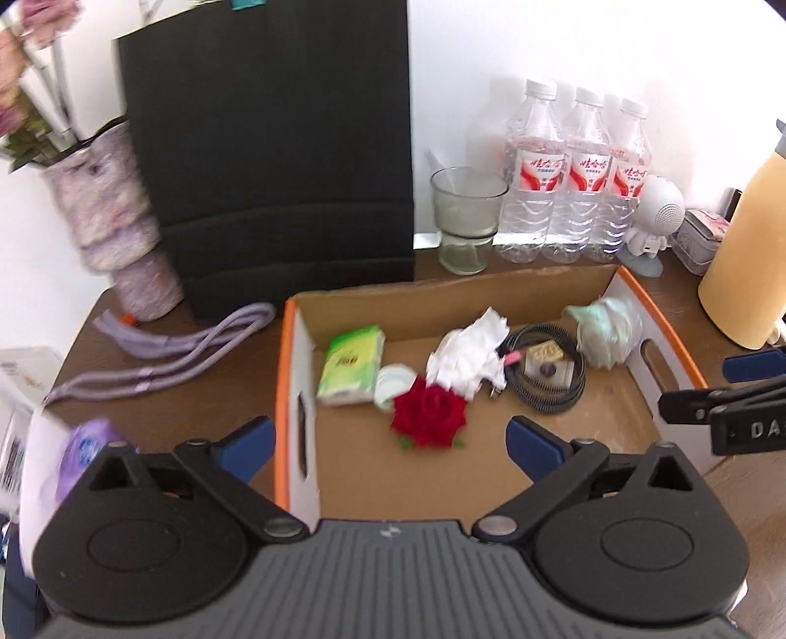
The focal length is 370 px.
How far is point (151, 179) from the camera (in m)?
0.261
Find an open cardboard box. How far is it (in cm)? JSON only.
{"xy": [550, 281], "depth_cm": 32.2}
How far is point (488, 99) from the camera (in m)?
0.328
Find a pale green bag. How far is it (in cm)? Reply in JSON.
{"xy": [607, 332], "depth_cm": 28.9}
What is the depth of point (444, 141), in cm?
36.8
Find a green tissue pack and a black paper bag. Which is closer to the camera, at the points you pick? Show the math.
Green tissue pack: pixel (351, 365), depth ≈ 29.8 cm
Black paper bag: pixel (275, 148), depth ≈ 26.1 cm
Comparison: 26.1 < 29.8
Answer: black paper bag
